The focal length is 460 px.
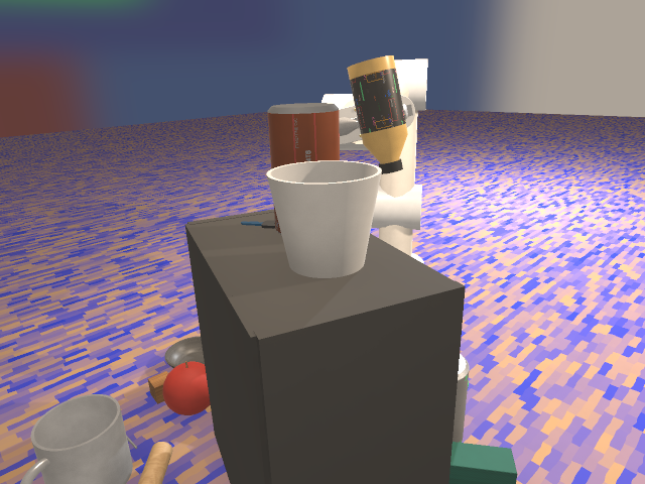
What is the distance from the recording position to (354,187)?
0.324 metres

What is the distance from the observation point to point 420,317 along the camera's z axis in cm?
32.5

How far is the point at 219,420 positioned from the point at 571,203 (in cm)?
144.4

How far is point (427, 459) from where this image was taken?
377 mm

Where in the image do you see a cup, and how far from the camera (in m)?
(325, 214), 0.328 m

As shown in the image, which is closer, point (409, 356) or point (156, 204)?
point (409, 356)

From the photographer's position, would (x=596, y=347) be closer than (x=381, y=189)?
Yes

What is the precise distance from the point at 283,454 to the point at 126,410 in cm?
42.7

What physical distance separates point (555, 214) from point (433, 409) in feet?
4.175

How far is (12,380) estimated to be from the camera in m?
0.719

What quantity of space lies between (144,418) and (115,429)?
129mm

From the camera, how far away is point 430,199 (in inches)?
65.07

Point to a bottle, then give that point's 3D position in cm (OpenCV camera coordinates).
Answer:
(380,110), at (7.0, -15.9, 55.6)

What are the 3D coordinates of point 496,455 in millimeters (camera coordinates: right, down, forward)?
(191, 235, 506)

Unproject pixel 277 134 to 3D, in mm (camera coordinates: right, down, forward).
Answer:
(-40, -96, 410)

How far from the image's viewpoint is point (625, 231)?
1271mm

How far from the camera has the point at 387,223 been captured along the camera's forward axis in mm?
974

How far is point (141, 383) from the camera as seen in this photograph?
0.702 metres

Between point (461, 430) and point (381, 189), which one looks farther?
point (381, 189)
